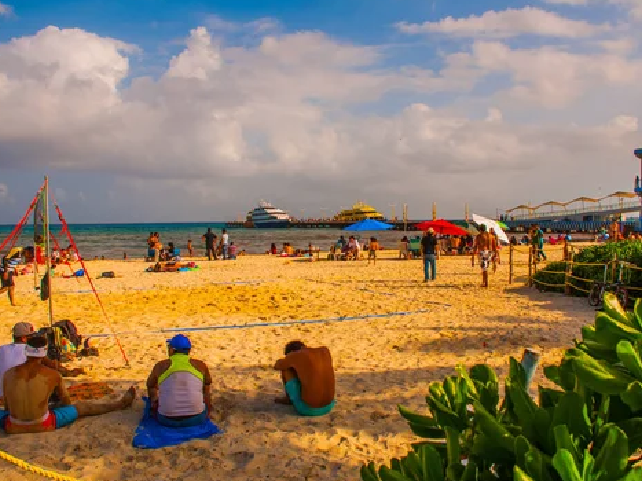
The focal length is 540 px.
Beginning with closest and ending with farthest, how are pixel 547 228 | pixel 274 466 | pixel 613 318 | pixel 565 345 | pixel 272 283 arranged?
pixel 613 318
pixel 274 466
pixel 565 345
pixel 272 283
pixel 547 228

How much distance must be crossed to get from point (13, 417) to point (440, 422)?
4827 mm

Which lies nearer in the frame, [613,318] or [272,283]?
[613,318]

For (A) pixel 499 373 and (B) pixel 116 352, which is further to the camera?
(B) pixel 116 352

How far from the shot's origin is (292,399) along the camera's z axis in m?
5.44

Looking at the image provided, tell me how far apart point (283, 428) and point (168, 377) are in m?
1.18

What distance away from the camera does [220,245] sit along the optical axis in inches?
1073

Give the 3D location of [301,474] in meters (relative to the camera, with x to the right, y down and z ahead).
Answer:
(-0.15, 1.86, 4.31)

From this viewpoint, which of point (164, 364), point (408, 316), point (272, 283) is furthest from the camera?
point (272, 283)

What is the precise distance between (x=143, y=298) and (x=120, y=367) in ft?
20.1

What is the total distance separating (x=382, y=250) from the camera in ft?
104

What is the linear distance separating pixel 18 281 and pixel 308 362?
1517 centimetres

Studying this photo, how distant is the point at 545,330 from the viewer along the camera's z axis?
8847 millimetres

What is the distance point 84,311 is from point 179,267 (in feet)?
28.2

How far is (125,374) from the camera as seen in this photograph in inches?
275

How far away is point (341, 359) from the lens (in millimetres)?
7484

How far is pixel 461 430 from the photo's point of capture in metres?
1.46

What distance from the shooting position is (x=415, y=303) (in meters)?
12.0

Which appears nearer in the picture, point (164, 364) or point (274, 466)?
point (274, 466)

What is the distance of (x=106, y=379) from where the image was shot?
674 cm

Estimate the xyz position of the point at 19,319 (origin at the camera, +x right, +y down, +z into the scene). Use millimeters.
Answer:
(-5778, 1526, 10767)

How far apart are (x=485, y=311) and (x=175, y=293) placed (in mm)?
7676

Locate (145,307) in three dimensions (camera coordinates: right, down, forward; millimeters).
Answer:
(-3815, 1456, 12039)
